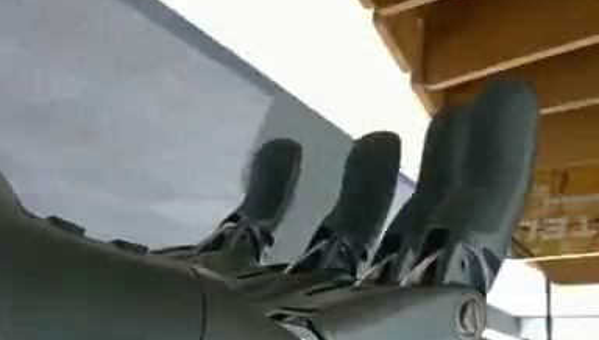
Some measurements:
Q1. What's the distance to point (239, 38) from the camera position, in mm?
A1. Maybe 374 mm.

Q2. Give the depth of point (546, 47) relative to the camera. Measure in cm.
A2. It's roughly 18.6 cm from the lens.

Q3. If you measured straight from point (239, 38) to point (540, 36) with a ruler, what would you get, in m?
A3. ~0.214 m

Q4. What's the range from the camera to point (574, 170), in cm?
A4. It's 21.3 cm away.

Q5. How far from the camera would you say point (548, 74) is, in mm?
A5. Looks like 204 mm.

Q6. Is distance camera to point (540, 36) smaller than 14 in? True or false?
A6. true

